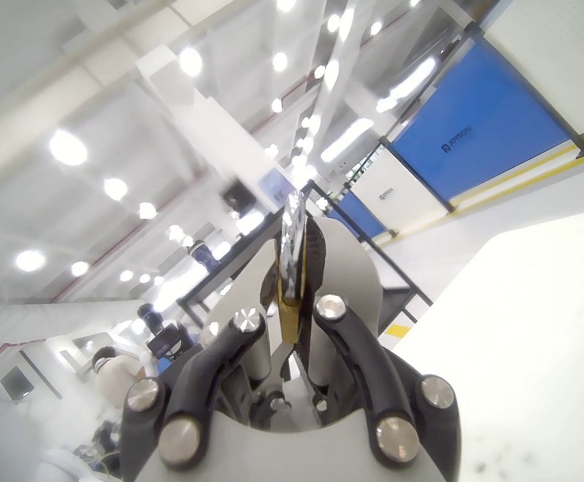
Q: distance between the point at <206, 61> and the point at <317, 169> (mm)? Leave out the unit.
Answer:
3570
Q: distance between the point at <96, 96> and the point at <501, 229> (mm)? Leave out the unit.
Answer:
3761
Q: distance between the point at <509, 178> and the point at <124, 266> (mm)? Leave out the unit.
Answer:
6516
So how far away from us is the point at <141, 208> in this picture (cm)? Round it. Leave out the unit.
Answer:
515
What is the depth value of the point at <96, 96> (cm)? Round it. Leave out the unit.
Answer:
282
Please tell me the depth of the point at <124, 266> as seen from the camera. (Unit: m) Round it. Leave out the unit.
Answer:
5.98
